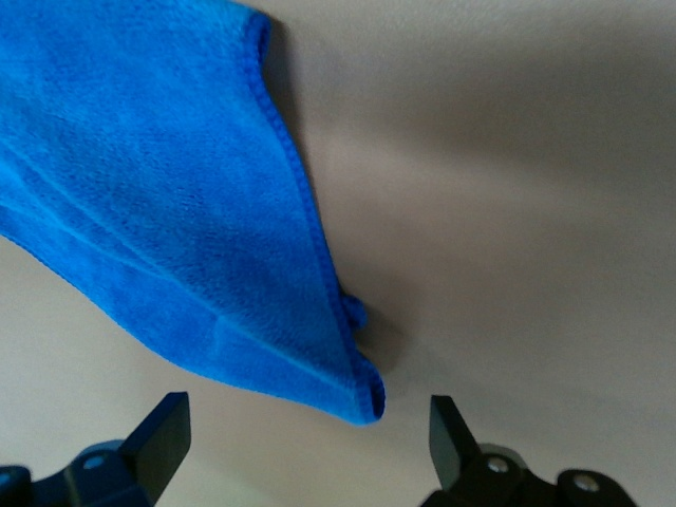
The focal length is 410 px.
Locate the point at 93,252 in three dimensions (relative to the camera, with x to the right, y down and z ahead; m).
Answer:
(-0.140, -0.001, 0.229)

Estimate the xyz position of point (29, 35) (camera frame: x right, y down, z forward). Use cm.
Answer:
(-13.0, -9.1, 16.9)

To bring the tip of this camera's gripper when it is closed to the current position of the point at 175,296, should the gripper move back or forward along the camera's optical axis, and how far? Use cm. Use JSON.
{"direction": "forward", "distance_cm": 5.5}

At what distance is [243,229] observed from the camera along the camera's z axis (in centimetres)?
17.5

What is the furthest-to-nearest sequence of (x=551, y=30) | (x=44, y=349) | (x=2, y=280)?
(x=44, y=349), (x=2, y=280), (x=551, y=30)

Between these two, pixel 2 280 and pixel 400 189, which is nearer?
pixel 400 189

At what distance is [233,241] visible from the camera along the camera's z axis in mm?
174

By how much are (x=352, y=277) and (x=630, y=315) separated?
0.101m

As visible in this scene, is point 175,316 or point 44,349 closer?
point 175,316

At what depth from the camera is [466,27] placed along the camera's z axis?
11.6 centimetres

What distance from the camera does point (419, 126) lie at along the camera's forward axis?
0.440 ft

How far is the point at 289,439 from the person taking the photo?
0.827 ft

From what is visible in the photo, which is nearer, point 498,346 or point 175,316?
point 498,346

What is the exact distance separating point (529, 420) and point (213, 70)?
187mm

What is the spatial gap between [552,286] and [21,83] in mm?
234

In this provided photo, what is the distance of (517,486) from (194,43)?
0.160 m

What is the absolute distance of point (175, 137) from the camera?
168 mm

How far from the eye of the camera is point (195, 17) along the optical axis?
5.18 inches

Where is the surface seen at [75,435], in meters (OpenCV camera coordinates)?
(-0.252, 0.172, 0.384)

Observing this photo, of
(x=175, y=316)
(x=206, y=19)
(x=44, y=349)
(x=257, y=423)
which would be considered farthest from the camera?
(x=44, y=349)

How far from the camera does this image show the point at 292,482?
27.6 cm

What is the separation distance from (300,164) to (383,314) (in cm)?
7.3

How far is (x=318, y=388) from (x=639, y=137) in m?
0.151

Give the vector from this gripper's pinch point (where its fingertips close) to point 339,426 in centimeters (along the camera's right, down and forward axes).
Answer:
(1.0, 3.5, 6.3)

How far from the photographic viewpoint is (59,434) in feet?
1.306

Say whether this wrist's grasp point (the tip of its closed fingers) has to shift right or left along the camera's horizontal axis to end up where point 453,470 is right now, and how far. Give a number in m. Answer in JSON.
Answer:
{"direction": "right", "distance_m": 0.043}

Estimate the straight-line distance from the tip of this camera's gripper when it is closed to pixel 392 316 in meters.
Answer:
0.049
